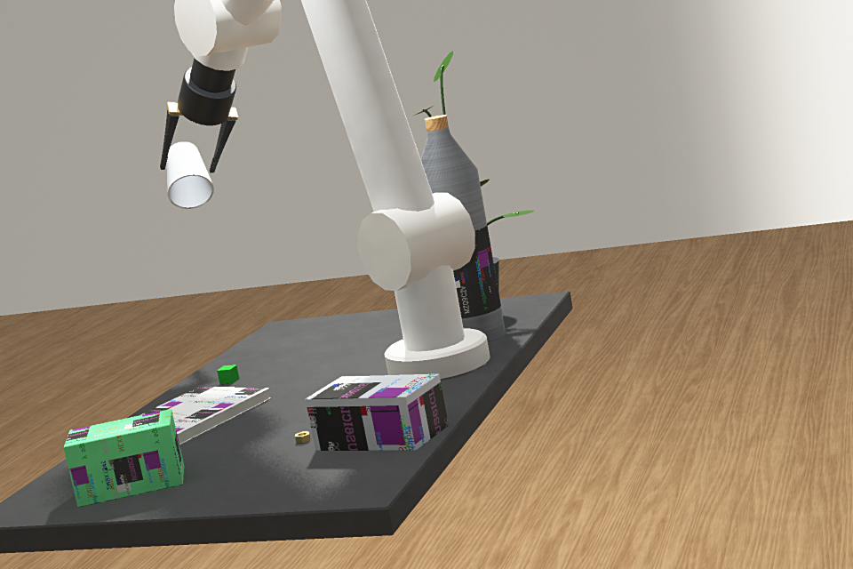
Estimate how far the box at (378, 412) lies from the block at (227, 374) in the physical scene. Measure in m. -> 0.48 m.
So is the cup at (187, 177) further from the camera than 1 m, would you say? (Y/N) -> Y.
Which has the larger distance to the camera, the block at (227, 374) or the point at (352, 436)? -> The block at (227, 374).
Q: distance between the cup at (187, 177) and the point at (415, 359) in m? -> 0.62 m.
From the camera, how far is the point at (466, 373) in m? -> 1.82 m.
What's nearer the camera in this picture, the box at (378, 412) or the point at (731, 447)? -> The box at (378, 412).
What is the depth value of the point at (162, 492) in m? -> 1.57 m.
